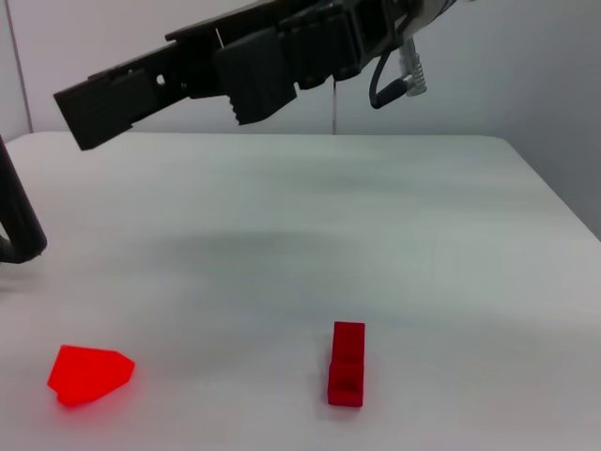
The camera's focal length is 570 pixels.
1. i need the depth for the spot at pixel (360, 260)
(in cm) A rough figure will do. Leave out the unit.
39
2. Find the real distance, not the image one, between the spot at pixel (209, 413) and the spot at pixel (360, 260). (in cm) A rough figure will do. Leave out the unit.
17
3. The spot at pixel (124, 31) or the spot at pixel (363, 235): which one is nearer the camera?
spot at pixel (363, 235)
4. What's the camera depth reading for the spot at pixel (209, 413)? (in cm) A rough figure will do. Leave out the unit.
25
